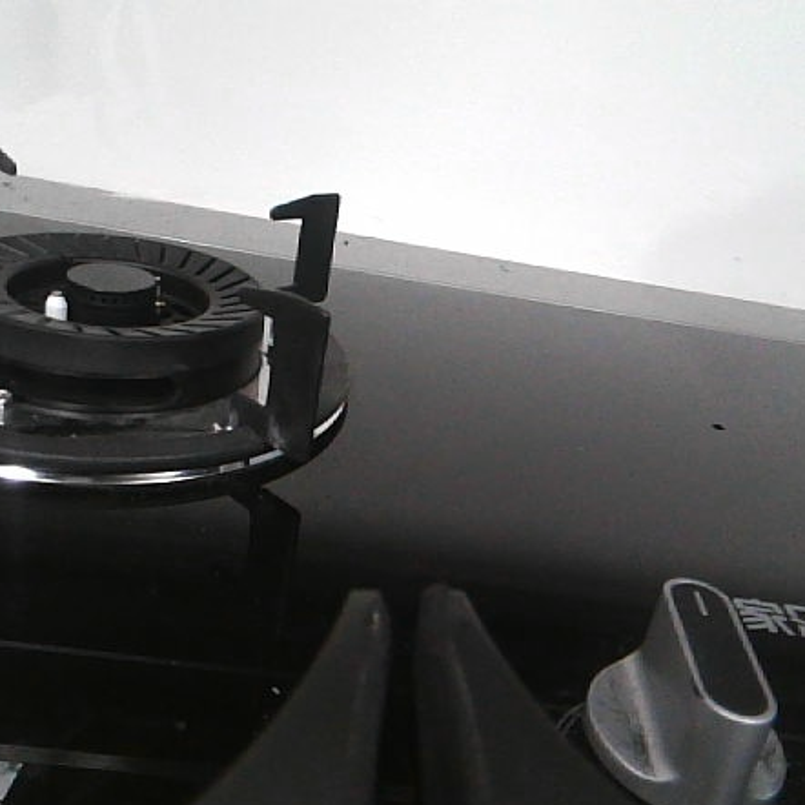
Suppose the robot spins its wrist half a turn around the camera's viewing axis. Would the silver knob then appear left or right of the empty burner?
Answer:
left
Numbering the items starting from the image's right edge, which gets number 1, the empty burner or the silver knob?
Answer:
the silver knob
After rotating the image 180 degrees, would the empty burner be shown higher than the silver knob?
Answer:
no
